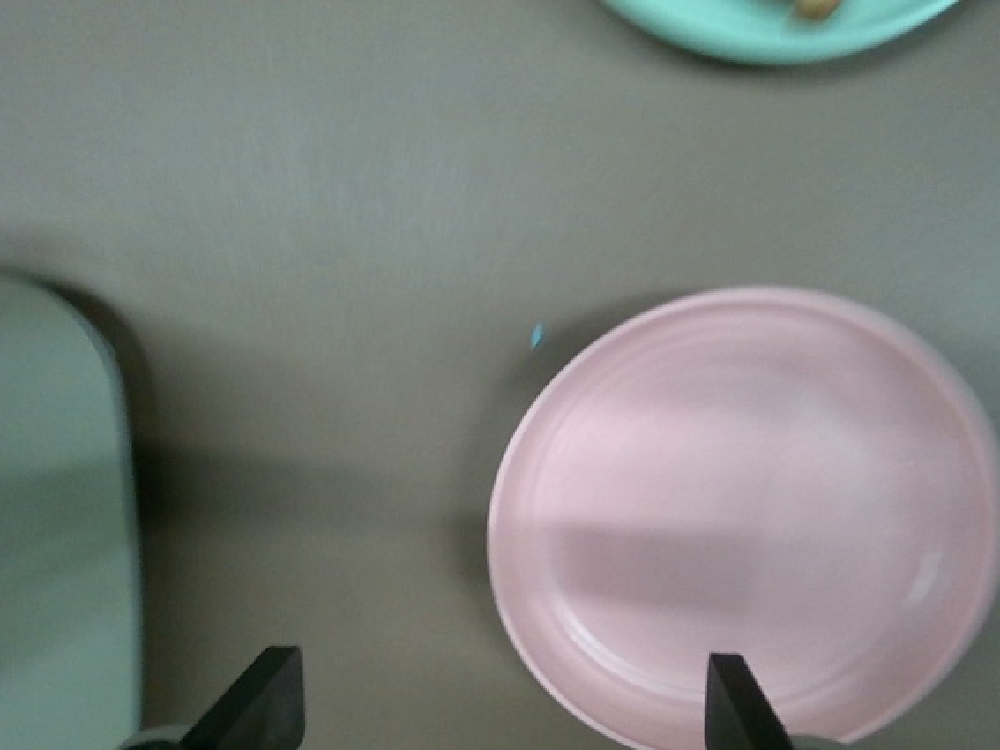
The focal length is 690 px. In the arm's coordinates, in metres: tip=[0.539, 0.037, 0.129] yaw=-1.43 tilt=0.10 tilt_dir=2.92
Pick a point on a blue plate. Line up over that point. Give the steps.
Blue plate: at (745, 30)
Where the gripper would land: (535, 521)
Offset right in the picture: about 0.081 m
Offset up in the picture: about 0.186 m
Picture right, in the arm's axes = (cos(yaw), sin(yaw)) = (cos(-1.43), sin(-1.43)) = (0.140, -0.990)
Picture up, in the arm's axes = (-sin(yaw), cos(yaw)) = (0.990, 0.140)
Move = offset right * picture right + offset up * picture up = 0.081 * (0.140, -0.990) + 0.186 * (0.990, 0.140) = (0.195, -0.054) m
Goal = tip + move = (0.539, 0.037) + (0.195, -0.054) = (0.734, -0.017) m
Length of the move = sqrt(0.195^2 + (-0.054)^2) = 0.202 m
Lined up before the move (within 0.02 m)? 0.202 >= 0.02, so no
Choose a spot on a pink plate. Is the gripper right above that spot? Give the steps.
Pink plate: at (757, 475)
Where the gripper would land: (535, 521)
Offset right in the picture: about 0.094 m
Offset up in the picture: about 0.018 m
Picture right, in the arm's axes = (cos(yaw), sin(yaw)) = (cos(-1.43), sin(-1.43)) = (0.140, -0.990)
Picture up, in the arm's axes = (-sin(yaw), cos(yaw)) = (0.990, 0.140)
Move = offset right * picture right + offset up * picture up = 0.094 * (0.140, -0.990) + 0.018 * (0.990, 0.140) = (0.031, -0.091) m
Goal = tip + move = (0.539, 0.037) + (0.031, -0.091) = (0.570, -0.054) m
Length of the move = sqrt(0.031^2 + (-0.091)^2) = 0.096 m
Lined up (within 0.02 m)? 0.096 >= 0.02, so no
